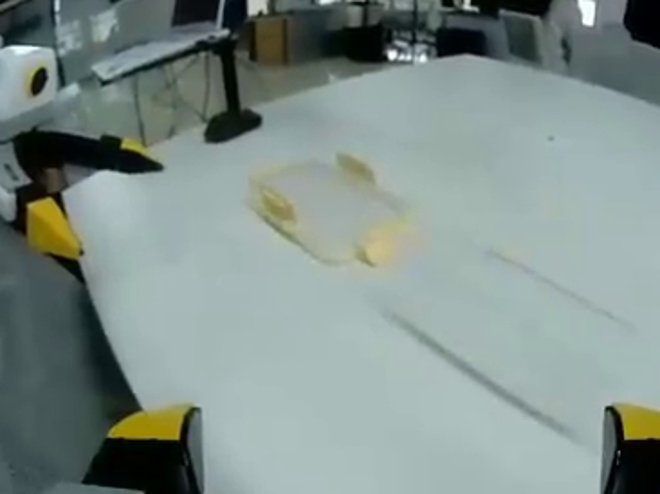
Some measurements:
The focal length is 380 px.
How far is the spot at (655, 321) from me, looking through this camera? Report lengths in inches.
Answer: 8 inches
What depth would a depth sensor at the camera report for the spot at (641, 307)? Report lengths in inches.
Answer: 9 inches
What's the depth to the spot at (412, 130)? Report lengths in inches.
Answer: 21 inches
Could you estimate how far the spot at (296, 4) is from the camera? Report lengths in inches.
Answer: 197 inches
